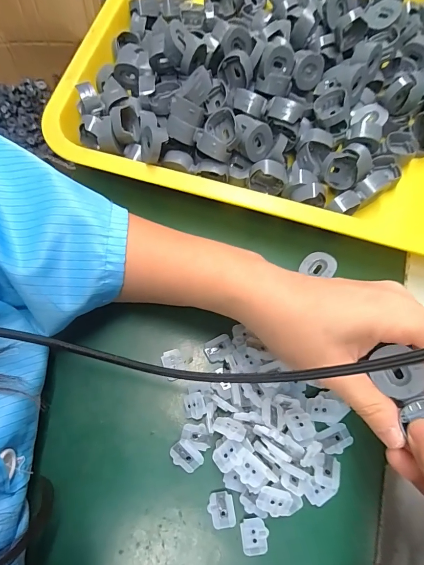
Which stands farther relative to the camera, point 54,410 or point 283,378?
point 54,410

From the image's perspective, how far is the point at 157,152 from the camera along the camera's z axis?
278 mm

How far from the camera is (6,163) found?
23.0 centimetres

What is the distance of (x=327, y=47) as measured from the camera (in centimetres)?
35.0

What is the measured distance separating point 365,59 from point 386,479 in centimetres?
31.8

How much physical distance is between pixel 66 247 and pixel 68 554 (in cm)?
19.6

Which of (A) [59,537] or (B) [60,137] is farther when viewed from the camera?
(B) [60,137]

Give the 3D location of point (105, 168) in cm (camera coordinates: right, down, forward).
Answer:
(-8.5, -8.6, 28.0)

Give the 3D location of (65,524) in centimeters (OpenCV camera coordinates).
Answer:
(-9.6, 16.0, 19.7)

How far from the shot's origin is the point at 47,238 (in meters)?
0.208

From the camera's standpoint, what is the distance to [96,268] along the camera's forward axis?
21.1cm

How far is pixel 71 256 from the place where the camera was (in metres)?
0.212

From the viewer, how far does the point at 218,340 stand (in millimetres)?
253

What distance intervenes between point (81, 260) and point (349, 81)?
0.252m

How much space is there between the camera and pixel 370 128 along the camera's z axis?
30.5cm

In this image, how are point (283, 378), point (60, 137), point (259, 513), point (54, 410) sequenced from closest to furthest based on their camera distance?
1. point (283, 378)
2. point (259, 513)
3. point (54, 410)
4. point (60, 137)

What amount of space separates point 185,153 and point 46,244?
5.67 inches

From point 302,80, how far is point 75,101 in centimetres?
19.6

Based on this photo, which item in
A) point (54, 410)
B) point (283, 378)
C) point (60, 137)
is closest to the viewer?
point (283, 378)

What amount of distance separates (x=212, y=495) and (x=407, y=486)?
12.8cm

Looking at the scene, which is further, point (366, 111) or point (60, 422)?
point (366, 111)

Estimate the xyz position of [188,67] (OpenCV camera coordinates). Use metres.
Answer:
(-0.021, -0.165, 0.297)

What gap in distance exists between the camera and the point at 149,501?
8.22 inches
